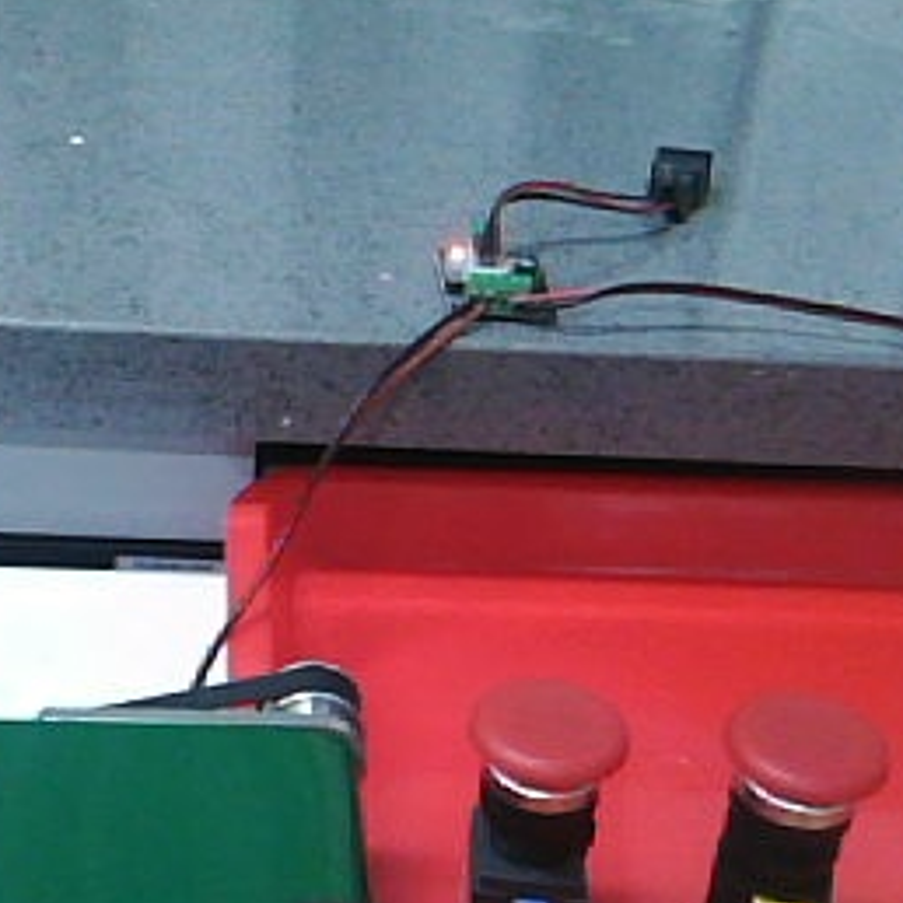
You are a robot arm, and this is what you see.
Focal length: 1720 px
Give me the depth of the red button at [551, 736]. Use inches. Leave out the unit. 16.2
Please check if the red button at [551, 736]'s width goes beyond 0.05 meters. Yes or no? no
